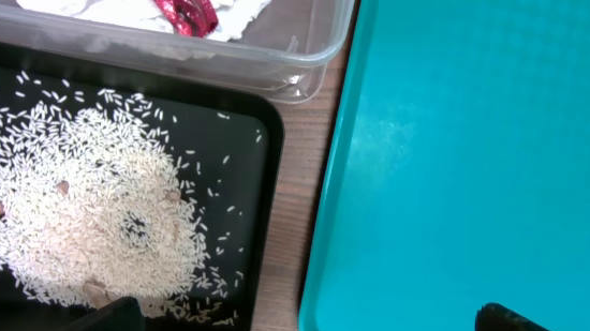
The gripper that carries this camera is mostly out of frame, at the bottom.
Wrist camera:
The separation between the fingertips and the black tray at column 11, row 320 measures 10.7 inches.
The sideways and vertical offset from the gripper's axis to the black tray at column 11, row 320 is 8.5 inches to the left and 4.7 inches down.
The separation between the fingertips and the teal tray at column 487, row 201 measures 10.0 inches.
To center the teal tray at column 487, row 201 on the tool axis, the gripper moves 6.0 inches to the right and 2.5 inches down.
